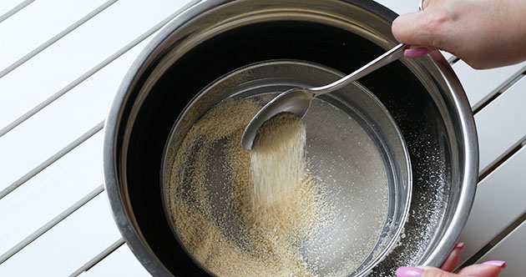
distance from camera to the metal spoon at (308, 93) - 53.7 centimeters
